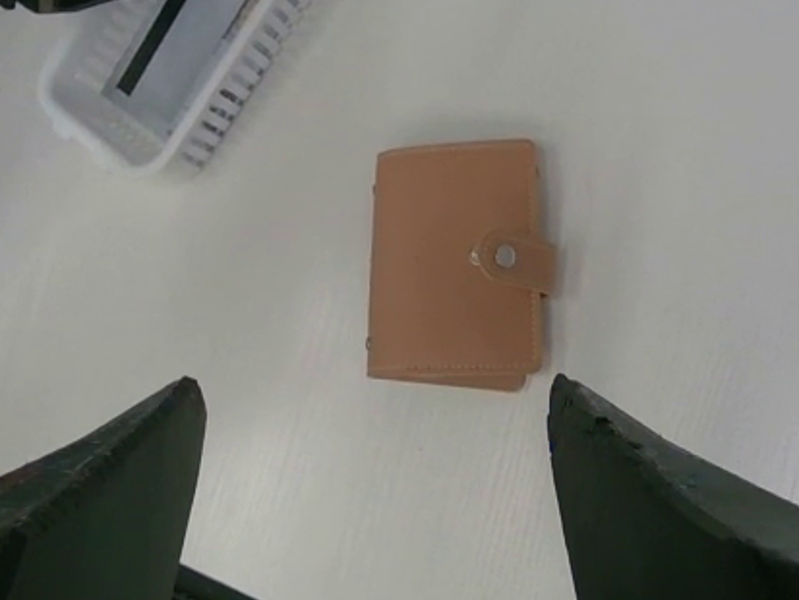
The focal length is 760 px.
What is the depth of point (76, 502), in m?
0.086
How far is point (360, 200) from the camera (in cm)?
37.7
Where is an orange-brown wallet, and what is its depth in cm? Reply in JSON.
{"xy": [461, 277], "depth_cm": 33.5}
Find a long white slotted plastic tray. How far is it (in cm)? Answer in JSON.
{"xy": [82, 103], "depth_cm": 42.0}
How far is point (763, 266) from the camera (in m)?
0.308
